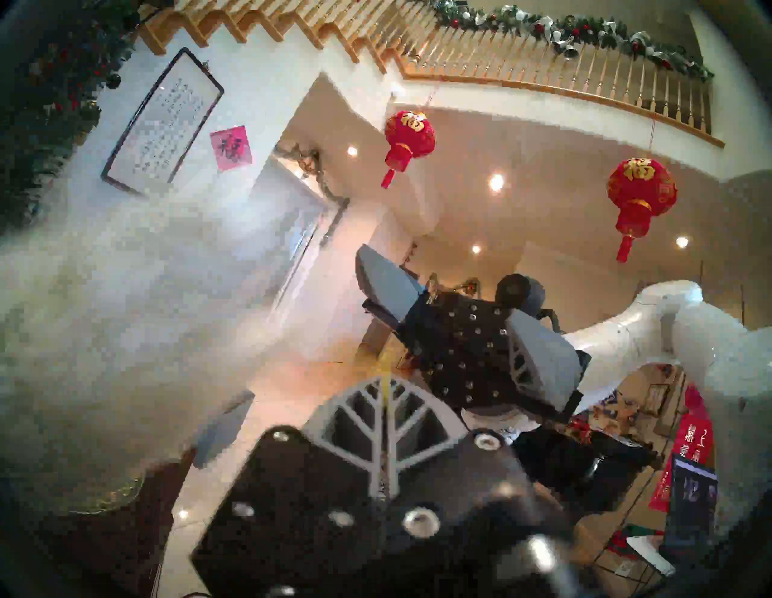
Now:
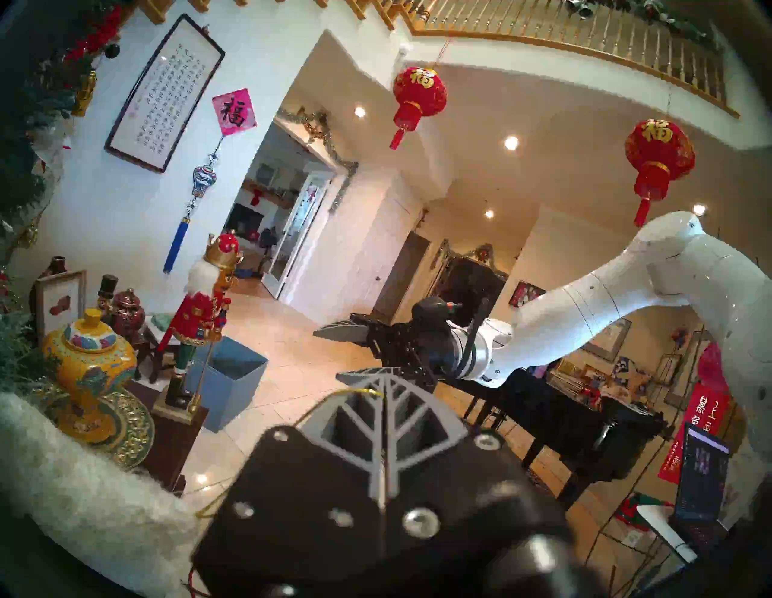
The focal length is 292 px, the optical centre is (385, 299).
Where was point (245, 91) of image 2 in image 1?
[242, 128]
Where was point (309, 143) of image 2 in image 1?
[302, 178]
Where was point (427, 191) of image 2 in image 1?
[415, 227]
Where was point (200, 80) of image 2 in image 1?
[199, 115]
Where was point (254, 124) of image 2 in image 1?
[249, 161]
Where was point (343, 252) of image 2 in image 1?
[332, 285]
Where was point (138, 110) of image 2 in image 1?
[136, 140]
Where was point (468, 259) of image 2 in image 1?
[456, 292]
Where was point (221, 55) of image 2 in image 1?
[220, 91]
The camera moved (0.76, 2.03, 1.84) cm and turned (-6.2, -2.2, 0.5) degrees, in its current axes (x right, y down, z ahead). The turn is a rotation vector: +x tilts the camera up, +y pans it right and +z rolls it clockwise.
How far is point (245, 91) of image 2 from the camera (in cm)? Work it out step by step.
Match in image 1: (242, 128)
Lens distortion: too large to triangulate
Estimated depth ≈ 143.6 cm
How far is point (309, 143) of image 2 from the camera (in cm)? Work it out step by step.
Match in image 1: (302, 178)
Lens distortion: too large to triangulate
Estimated depth ≈ 331.1 cm
